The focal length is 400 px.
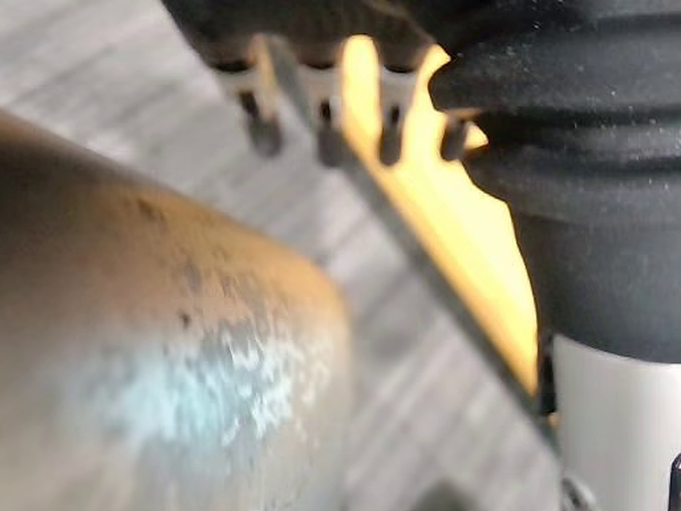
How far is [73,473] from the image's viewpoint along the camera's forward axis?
56 millimetres

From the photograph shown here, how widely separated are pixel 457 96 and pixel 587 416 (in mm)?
95

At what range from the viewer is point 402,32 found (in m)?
0.088

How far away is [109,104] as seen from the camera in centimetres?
48.5

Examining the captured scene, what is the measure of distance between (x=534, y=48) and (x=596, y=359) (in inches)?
3.21

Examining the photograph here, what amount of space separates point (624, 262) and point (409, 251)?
0.560 metres

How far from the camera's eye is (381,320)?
0.615 meters

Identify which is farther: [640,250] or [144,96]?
[144,96]

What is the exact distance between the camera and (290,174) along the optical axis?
568 millimetres

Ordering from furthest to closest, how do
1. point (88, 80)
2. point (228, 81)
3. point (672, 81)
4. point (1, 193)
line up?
point (88, 80)
point (228, 81)
point (1, 193)
point (672, 81)

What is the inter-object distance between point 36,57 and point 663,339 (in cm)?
60.9

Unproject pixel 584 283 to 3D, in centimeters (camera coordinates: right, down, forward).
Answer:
(5.4, 0.6, 9.0)

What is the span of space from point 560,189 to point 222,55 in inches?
3.14

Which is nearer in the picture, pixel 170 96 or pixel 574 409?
pixel 574 409

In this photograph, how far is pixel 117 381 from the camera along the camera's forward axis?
0.215 ft

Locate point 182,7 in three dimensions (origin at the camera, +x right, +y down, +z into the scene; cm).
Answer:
(-3.2, -5.0, 8.0)

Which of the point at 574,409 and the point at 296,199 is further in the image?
the point at 296,199

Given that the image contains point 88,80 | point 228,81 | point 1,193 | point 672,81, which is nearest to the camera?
point 672,81

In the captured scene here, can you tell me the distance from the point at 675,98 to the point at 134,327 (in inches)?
3.42

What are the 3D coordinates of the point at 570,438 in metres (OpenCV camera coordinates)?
(0.067, 0.053, 0.118)

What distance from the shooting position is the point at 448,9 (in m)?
0.063

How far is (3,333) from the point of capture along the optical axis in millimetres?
63

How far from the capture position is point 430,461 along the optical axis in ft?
2.097
